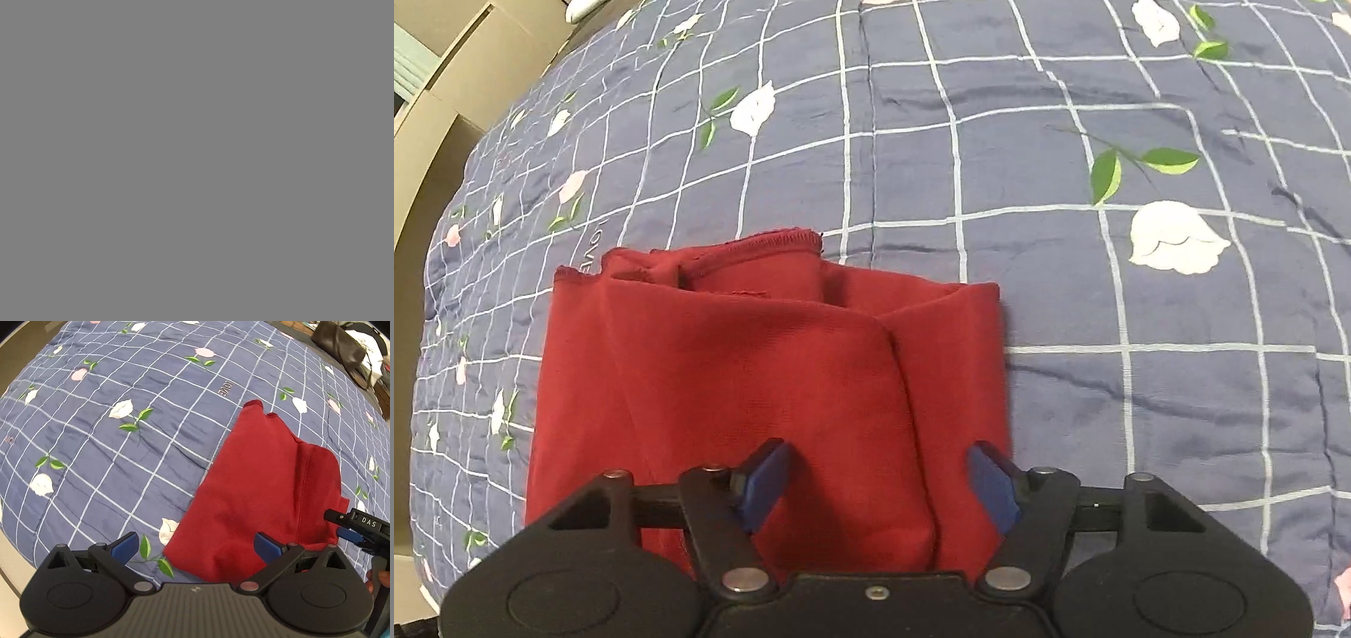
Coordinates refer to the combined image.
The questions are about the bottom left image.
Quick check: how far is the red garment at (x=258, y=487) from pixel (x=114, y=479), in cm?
20.1 centimeters
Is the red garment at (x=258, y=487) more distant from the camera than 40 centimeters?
No
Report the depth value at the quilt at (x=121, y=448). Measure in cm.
26.0 centimeters
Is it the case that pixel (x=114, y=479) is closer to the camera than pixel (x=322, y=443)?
Yes
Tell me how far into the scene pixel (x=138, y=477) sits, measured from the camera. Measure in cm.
25.3 centimeters
